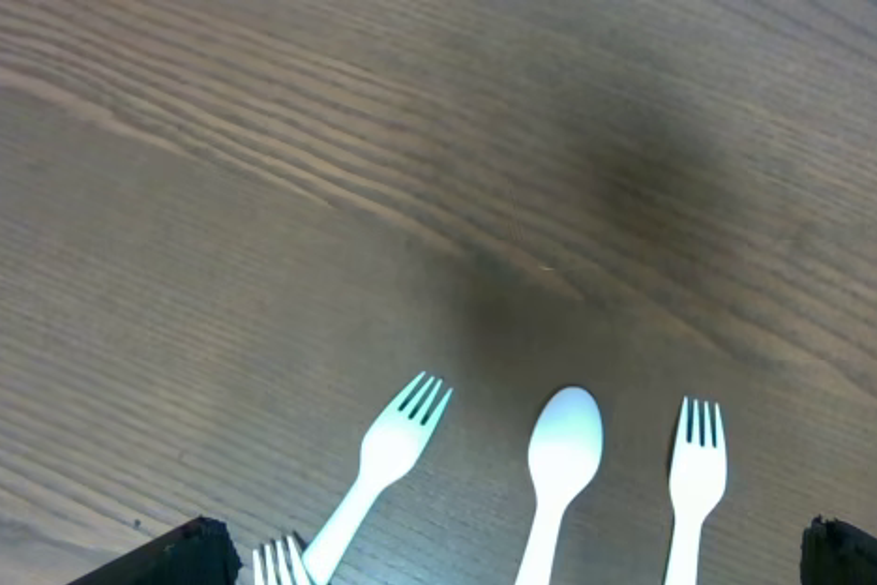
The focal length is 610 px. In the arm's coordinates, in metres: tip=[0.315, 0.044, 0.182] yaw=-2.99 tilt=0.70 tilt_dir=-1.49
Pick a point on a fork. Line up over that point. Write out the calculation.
Fork: at (398, 434)
Spot straight below the gripper: (483, 508)
Error right in the image ≈ -0.039 m
Error up in the image ≈ 0.033 m
Image right, in the arm's axes = (cos(yaw), sin(yaw)) = (cos(-2.99), sin(-2.99)) = (-0.989, -0.151)
Image up, in the arm's axes = (-sin(yaw), cos(yaw)) = (0.151, -0.989)
Move = error right × image right + error up × image up = -0.039 × (-0.989, -0.151) + 0.033 × (0.151, -0.989) = (0.044, -0.027) m
Goal = tip + move = (0.315, 0.044) + (0.044, -0.027) = (0.359, 0.017) m
Distance to move = √(0.044² + (-0.027)²) = 0.052 m
Already lined up (within 0.02 m)? 0.052 ≥ 0.02, so no
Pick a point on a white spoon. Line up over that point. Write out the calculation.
White spoon: at (568, 432)
Spot straight below the gripper: (483, 508)
Error right in the image ≈ 0.039 m
Error up in the image ≈ 0.036 m
Image right, in the arm's axes = (cos(yaw), sin(yaw)) = (cos(-2.99), sin(-2.99)) = (-0.989, -0.151)
Image up, in the arm's axes = (-sin(yaw), cos(yaw)) = (0.151, -0.989)
Move = error right × image right + error up × image up = 0.039 × (-0.989, -0.151) + 0.036 × (0.151, -0.989) = (-0.033, -0.041) m
Goal = tip + move = (0.315, 0.044) + (-0.033, -0.041) = (0.282, 0.003) m
Distance to move = √((-0.033)² + (-0.041)²) = 0.053 m
Already lined up (within 0.02 m)? 0.053 ≥ 0.02, so no
